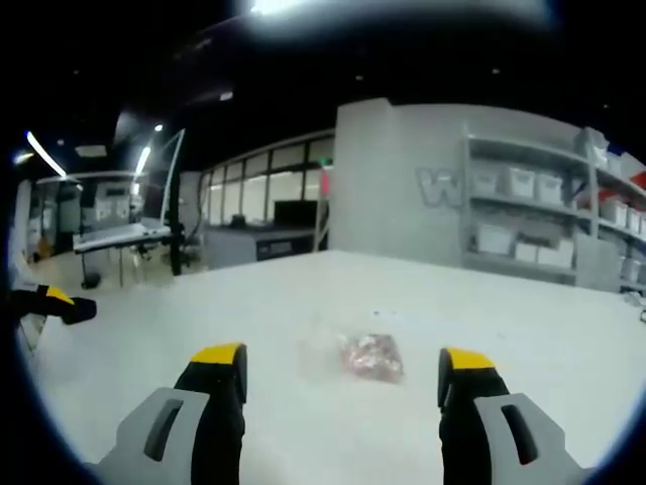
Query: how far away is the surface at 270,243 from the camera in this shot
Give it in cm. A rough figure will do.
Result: 233 cm.
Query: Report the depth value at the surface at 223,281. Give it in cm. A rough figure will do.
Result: 50 cm.
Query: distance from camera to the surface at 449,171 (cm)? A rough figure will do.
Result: 247 cm.
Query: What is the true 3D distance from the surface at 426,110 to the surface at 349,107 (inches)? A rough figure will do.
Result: 48 in.
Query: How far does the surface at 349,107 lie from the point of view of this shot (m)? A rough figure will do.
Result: 2.92 m.
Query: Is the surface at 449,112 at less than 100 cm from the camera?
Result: No.
